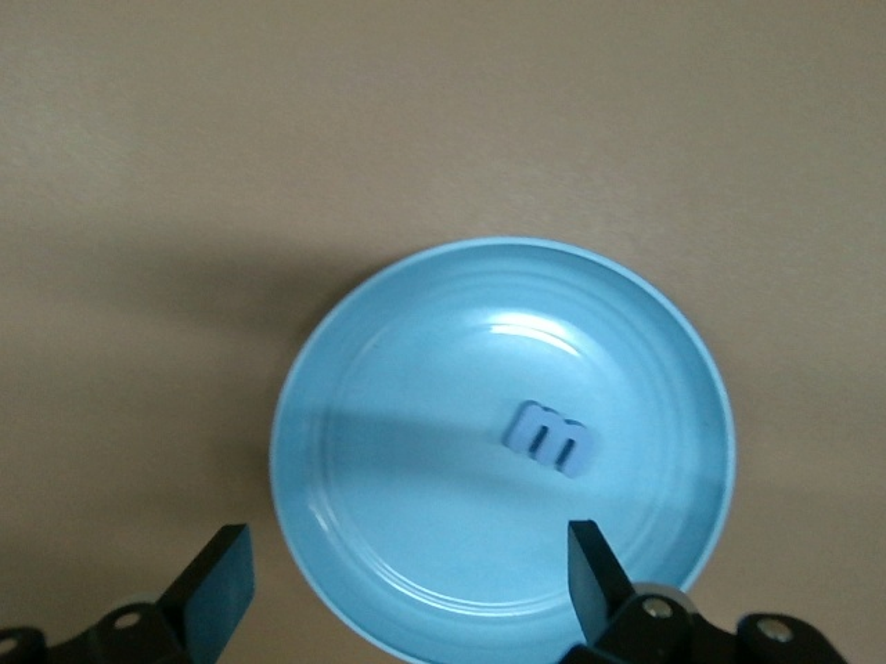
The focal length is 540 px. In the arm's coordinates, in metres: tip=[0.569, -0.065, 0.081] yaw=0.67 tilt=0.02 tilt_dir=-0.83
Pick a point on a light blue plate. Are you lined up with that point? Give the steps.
Light blue plate: pixel (360, 415)
Spot straight below the gripper: (420, 441)
Gap right in the picture: about -0.026 m
Gap up in the picture: about 0.013 m
Picture right, in the arm's axes = (cos(yaw), sin(yaw)) = (cos(0.67), sin(0.67)) = (0.784, 0.621)
Picture up, in the arm's axes = (-sin(yaw), cos(yaw)) = (-0.621, 0.784)
Move = gap right * picture right + gap up * picture up = -0.026 * (0.784, 0.621) + 0.013 * (-0.621, 0.784) = (-0.028, -0.006) m
Goal = tip + move = (0.569, -0.065) + (-0.028, -0.006) = (0.541, -0.071) m
Length of the move = sqrt((-0.028)^2 + (-0.006)^2) = 0.029 m
Lined up (within 0.02 m)? 0.029 >= 0.02, so no
